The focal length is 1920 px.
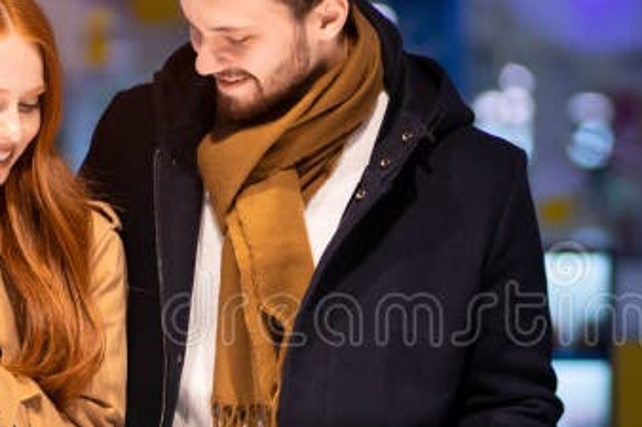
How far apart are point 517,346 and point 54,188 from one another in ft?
2.16

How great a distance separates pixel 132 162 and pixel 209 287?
10.2 inches

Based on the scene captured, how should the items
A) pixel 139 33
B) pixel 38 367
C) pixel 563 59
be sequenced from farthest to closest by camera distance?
pixel 563 59
pixel 139 33
pixel 38 367

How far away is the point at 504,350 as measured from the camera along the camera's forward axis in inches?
103

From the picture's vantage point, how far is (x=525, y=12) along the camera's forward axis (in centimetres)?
813

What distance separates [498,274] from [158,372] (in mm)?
486

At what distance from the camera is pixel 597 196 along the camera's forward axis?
8.37 metres

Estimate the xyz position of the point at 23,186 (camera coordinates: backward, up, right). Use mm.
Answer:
(-2562, 34, -390)

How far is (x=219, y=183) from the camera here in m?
2.56

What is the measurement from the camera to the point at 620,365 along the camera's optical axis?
258 inches

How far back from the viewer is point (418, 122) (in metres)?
2.64

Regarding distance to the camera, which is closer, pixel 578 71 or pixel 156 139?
pixel 156 139

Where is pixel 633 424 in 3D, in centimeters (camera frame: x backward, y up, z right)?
(-654, -72, 107)

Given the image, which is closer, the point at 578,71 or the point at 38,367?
the point at 38,367

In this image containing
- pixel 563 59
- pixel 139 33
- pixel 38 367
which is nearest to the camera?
pixel 38 367

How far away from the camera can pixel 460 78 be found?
7.48m

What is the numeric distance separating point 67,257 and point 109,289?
0.07 meters

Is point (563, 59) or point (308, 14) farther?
point (563, 59)

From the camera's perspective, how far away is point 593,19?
28.8 ft

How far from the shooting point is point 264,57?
103 inches

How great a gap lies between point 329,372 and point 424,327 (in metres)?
0.14

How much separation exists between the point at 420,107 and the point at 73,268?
53cm

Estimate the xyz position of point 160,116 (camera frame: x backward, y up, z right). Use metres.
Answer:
(-2.72, 0.13, -0.22)
